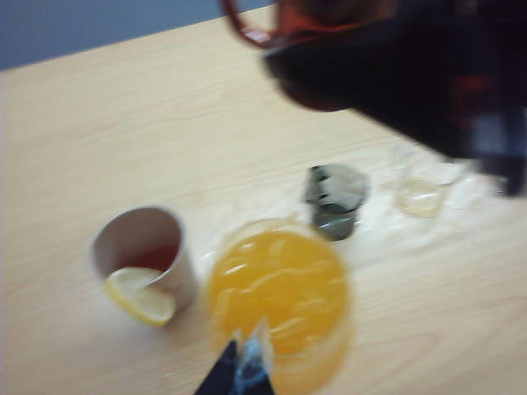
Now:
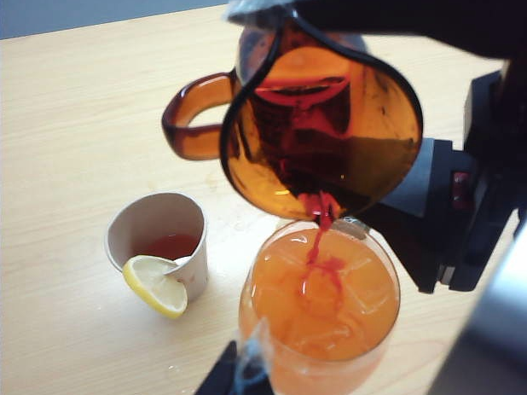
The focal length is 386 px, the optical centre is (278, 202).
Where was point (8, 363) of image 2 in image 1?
[8, 381]
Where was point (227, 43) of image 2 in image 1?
[208, 58]
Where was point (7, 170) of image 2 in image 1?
[0, 196]
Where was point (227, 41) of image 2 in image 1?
[208, 56]
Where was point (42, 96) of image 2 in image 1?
[32, 123]
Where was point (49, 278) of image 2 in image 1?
[44, 297]
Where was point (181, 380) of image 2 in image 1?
[173, 388]
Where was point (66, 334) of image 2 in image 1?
[61, 349]
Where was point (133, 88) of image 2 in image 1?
[119, 108]
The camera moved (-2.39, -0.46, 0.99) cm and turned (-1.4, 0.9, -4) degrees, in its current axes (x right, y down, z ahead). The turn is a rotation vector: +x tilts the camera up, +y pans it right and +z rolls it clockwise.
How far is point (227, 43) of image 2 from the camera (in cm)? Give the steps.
In image 1: (208, 58)
Lens distortion: small
With the camera's turn undone = (208, 58) rotated by (1.4, -0.9, 4) degrees = (212, 42)
Shift in x = 212 - 227 = -15 px
Pixels from centre = 212 - 278 = -66 px
Depth = (focal length · move right - pixels from centre · move ahead) / shift = (386 · (-2.39) - (-66) · 0.99) / (-15) = (-922.54 - (-65.34)) / (-15) = -857.2 / (-15) = 57.1 cm
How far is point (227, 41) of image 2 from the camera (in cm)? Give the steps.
In image 1: (208, 56)
Lens distortion: small
With the camera's turn undone = (208, 56) rotated by (1.4, -0.9, 4) degrees = (212, 40)
Shift in x = 212 - 227 = -15 px
Pixels from centre = 212 - 278 = -66 px
Depth = (focal length · move right - pixels from centre · move ahead) / shift = (386 · (-2.39) - (-66) · 0.99) / (-15) = (-922.54 - (-65.34)) / (-15) = -857.2 / (-15) = 57.1 cm
